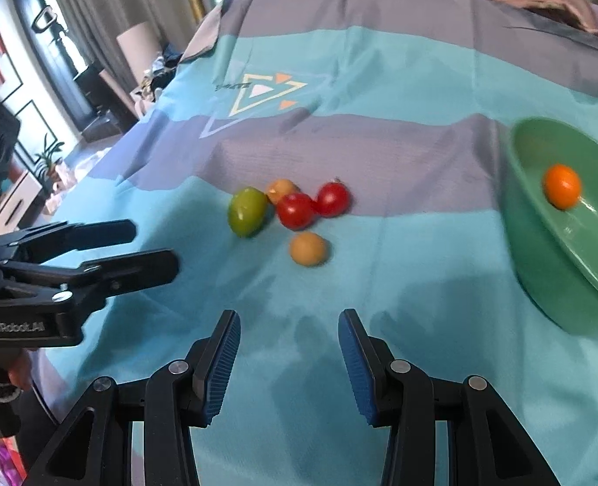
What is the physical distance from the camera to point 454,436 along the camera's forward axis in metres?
0.05

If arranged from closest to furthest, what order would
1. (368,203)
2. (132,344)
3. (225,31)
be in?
(132,344)
(368,203)
(225,31)

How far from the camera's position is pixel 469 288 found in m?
0.14

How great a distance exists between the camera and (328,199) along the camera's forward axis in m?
0.21

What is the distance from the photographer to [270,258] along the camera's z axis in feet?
0.69

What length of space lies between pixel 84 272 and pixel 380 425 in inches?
4.91

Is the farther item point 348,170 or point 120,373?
point 348,170

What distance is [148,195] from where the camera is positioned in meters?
0.29

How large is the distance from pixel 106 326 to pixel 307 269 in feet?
0.54

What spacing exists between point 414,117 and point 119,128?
1.46 m

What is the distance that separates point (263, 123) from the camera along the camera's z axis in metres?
0.32

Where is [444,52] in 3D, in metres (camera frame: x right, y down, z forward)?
(0.252, -0.326, 0.325)

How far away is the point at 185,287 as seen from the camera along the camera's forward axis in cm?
20.3

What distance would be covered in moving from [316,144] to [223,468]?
271 mm

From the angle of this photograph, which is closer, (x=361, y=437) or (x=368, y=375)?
(x=368, y=375)

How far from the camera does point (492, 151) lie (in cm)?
20.8

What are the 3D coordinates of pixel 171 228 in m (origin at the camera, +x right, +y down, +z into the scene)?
(-0.114, -0.013, 0.222)

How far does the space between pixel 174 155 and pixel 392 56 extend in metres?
0.38

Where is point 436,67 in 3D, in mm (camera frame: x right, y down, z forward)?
(231, -293, 334)

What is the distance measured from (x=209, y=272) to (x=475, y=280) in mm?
198

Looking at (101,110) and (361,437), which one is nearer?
(361,437)

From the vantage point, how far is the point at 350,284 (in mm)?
182

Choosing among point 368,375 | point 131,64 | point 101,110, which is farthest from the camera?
point 101,110
